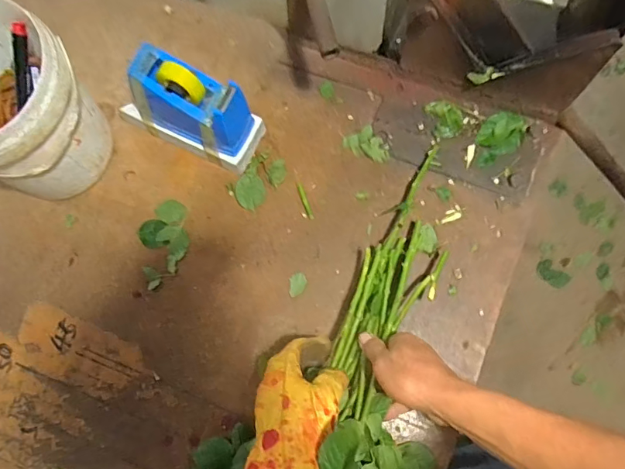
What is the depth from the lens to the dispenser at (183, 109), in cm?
56.4
